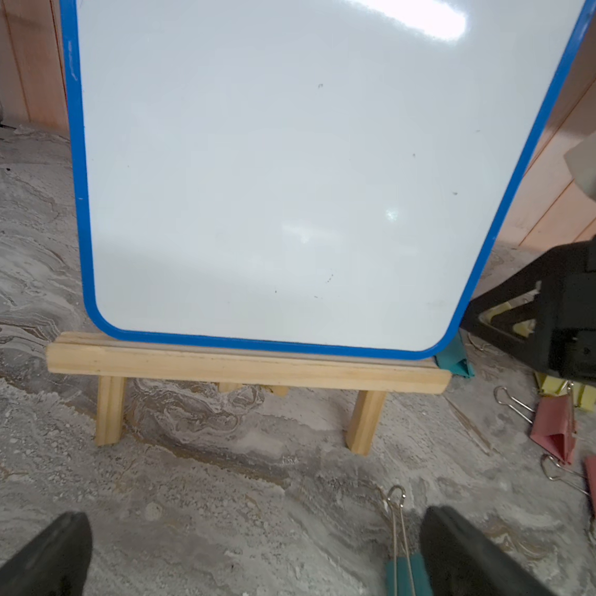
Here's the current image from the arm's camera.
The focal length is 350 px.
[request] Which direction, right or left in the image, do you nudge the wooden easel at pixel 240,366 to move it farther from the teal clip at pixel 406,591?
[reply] left
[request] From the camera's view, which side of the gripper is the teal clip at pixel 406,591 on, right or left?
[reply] right
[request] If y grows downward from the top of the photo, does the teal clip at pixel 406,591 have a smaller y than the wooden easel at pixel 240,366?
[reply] no
